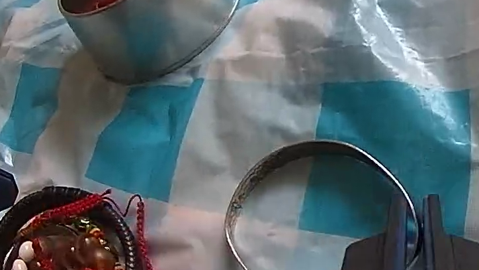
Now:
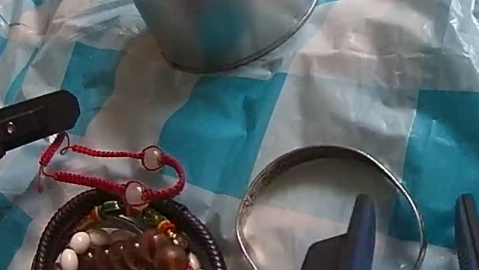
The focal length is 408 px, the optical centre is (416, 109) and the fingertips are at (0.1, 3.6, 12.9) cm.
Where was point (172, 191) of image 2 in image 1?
[106, 198]
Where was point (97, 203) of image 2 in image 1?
[40, 211]
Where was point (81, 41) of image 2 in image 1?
[27, 62]
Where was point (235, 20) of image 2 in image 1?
[158, 30]
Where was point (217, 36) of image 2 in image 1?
[143, 47]
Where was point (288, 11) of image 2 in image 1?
[208, 17]
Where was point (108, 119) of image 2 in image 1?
[52, 134]
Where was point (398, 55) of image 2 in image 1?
[303, 51]
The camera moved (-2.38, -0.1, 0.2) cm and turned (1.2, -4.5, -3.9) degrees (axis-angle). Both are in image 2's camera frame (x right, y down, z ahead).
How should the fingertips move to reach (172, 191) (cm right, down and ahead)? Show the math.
Match in image 1: (106, 198)
Lens distortion: too large to triangulate
Depth by eye: about 13.7 cm
Right of the camera: about -9.6 cm
Down from the camera: about 3.2 cm
From the fingertips = (right, down, depth) - fingertips = (-9.6, 3.2, 13.7) - (0.1, 3.6, 12.9) = (-9.7, -0.4, 0.8) cm
If I closed now, would that point be between the fingertips? no
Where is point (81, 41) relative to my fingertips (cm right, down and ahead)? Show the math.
Match in image 1: (27, 62)
Lens distortion: too large to triangulate
Depth by eye: about 18.8 cm
Right of the camera: about -20.9 cm
Down from the camera: about -4.2 cm
From the fingertips = (right, down, depth) - fingertips = (-20.9, -4.2, 18.8) - (0.1, 3.6, 12.9) = (-21.0, -7.8, 5.9) cm
If I closed now, would that point be between the fingertips? no
